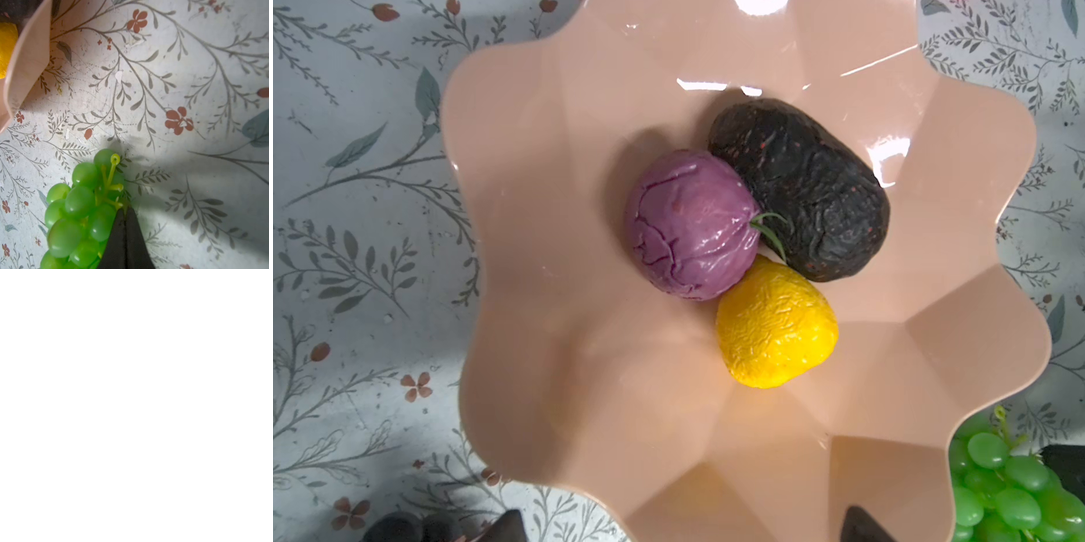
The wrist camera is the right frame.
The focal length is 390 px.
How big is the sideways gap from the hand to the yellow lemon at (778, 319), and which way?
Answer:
right: 4.1 cm
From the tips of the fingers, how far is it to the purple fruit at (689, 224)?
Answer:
9.4 cm
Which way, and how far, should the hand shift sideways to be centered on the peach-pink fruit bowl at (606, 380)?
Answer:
left: 3.0 cm
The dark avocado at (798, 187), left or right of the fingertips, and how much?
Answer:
right: 5.0 cm
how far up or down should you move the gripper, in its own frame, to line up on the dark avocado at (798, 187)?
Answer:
up: 5.6 cm
